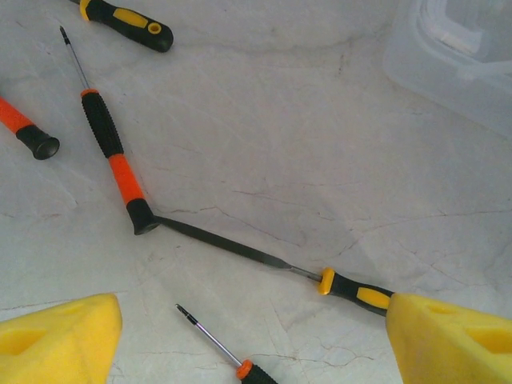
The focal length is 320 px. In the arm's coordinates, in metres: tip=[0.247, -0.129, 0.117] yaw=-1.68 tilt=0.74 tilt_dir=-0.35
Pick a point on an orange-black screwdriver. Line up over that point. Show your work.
Orange-black screwdriver: pixel (246, 367)
Going straight down, the gripper lands at: (217, 294)
Error right in the picture ~ 0.016 m
Error up in the picture ~ -0.038 m
Picture right, in the arm's axes = (cos(yaw), sin(yaw)) = (cos(-1.68), sin(-1.68)) = (-0.109, -0.994)
Picture up, in the arm's axes = (-sin(yaw), cos(yaw)) = (0.994, -0.109)
Move = error right * picture right + error up * picture up = 0.016 * (-0.109, -0.994) + (-0.038) * (0.994, -0.109) = (-0.040, -0.012) m
Target = tip + move = (0.247, -0.129) + (-0.040, -0.012) = (0.207, -0.141) m
Length of the move = sqrt((-0.040)**2 + (-0.012)**2) = 0.042 m
Already lined up (within 0.02 m)? 0.042 >= 0.02, so no
